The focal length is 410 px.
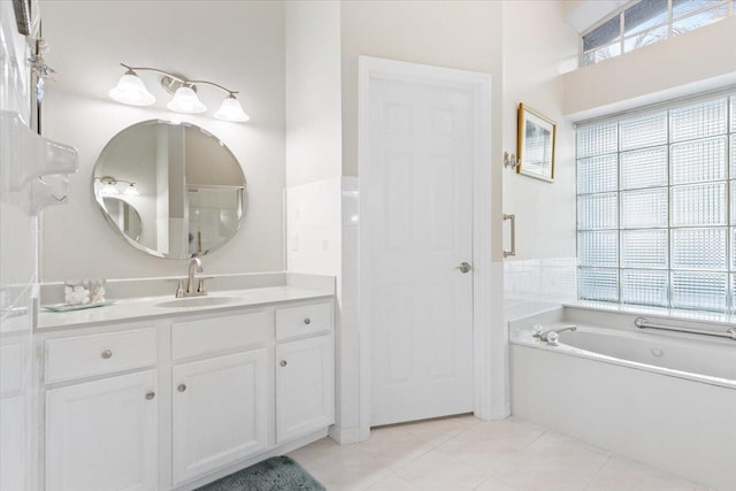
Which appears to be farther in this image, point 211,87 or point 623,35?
point 623,35

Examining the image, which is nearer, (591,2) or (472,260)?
(472,260)

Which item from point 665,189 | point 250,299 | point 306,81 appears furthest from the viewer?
point 665,189

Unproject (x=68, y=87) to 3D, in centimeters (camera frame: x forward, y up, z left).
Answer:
(210, 80, 152)

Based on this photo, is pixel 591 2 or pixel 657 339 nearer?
pixel 657 339

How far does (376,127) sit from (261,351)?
1435 millimetres

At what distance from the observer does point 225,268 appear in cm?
261

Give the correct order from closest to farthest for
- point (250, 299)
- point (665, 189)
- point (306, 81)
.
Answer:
point (250, 299)
point (306, 81)
point (665, 189)

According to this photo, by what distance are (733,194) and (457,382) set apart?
242 cm

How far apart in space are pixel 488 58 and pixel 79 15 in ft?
7.66

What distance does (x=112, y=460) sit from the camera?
160cm

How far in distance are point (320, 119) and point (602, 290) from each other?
2.93 m

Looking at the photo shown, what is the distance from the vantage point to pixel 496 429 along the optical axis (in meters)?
2.55

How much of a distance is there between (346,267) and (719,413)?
76.2 inches

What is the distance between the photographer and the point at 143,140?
2320mm

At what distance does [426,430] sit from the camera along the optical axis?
8.29ft

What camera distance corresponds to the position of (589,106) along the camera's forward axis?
139 inches

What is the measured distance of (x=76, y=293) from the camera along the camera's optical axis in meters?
1.96

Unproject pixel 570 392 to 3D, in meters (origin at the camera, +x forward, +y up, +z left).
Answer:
(2.46, -0.88, -1.21)

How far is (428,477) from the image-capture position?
2021mm

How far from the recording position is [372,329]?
249cm

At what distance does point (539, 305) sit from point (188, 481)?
2621 mm

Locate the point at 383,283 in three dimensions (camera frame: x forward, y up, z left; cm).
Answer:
(253, -23, -9)
